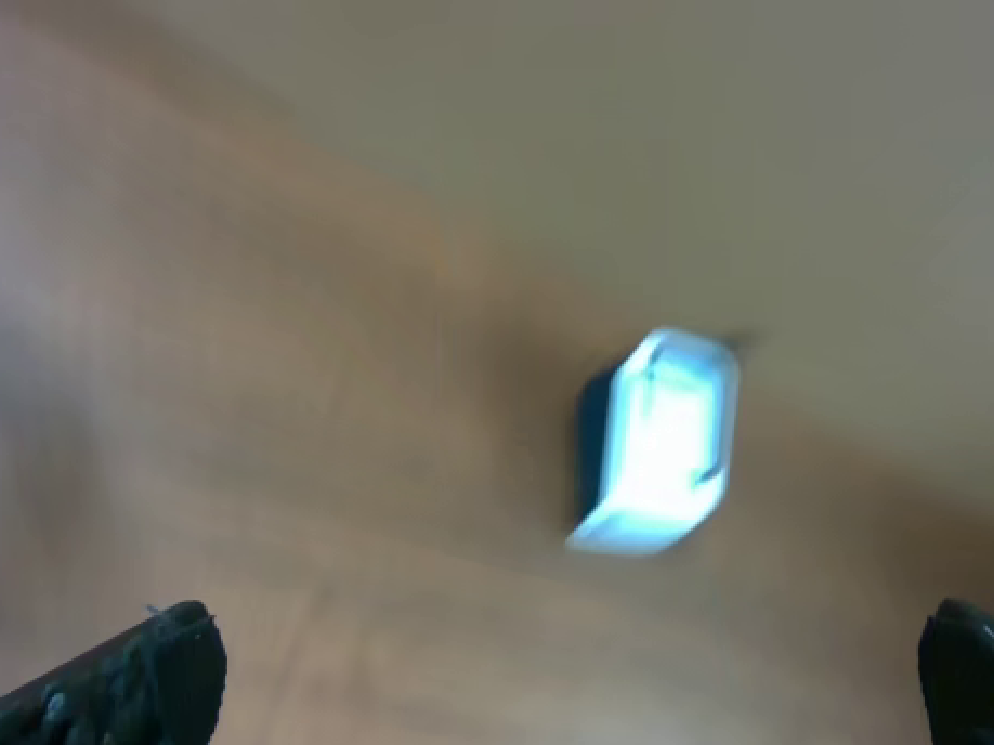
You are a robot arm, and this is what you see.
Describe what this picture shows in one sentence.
A blurry view of a brown surface with a small, bright white and bluish box-shaped object on it, and two dark gripper tips at the bottom corners.
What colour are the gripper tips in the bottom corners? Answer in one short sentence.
The gripper tips are black.
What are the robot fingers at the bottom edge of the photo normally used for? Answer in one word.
Grasping
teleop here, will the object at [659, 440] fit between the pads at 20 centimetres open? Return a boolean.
True
